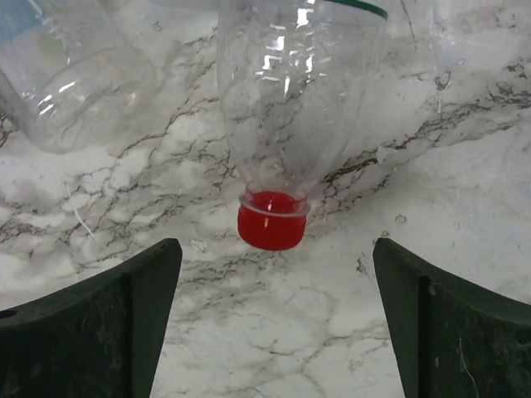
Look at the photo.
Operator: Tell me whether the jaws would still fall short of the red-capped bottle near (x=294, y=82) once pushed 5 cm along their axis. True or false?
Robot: true
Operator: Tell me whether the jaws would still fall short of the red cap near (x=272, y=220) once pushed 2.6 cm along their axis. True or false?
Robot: false
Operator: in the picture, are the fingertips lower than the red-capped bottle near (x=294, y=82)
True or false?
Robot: True.
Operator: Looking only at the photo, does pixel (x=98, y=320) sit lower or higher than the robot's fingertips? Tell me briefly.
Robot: Pixel (x=98, y=320) is lower in the photo.
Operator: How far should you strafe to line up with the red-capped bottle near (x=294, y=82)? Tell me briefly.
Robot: I'd say 1 cm to the right.
